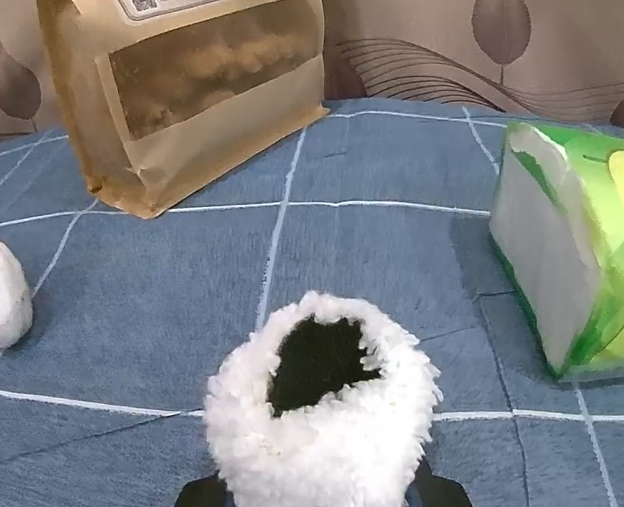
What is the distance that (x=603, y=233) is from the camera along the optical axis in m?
0.110

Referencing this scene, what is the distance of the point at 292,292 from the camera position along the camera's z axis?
18.1 centimetres

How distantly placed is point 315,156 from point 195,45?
10.1 centimetres

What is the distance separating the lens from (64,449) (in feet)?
0.416

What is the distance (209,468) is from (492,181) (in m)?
0.217

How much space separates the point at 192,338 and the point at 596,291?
0.144 m

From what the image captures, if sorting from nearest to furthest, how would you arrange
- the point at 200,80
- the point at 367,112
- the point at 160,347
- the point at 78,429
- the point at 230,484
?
1. the point at 230,484
2. the point at 78,429
3. the point at 160,347
4. the point at 200,80
5. the point at 367,112

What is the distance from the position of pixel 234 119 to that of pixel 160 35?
0.074 m

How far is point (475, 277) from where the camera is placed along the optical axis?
18.4 centimetres

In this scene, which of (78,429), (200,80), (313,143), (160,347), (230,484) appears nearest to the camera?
(230,484)

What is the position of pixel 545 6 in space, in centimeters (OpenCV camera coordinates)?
(18.5, -21.4, 28.2)

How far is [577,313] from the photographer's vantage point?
12.1 centimetres

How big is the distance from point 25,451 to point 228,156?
196 millimetres

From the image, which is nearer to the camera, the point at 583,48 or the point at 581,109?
the point at 583,48

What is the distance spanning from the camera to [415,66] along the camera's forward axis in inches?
13.34

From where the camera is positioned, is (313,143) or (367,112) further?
(367,112)

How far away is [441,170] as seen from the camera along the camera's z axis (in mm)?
254

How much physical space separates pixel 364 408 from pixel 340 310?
0.081 feet

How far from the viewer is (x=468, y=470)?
11.7cm

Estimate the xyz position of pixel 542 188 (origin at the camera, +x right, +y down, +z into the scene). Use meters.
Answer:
(0.081, -0.026, 0.140)

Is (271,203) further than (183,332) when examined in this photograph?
Yes

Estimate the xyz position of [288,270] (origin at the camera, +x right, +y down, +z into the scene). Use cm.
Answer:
(-1.0, 0.7, 19.2)

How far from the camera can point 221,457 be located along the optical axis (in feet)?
0.276
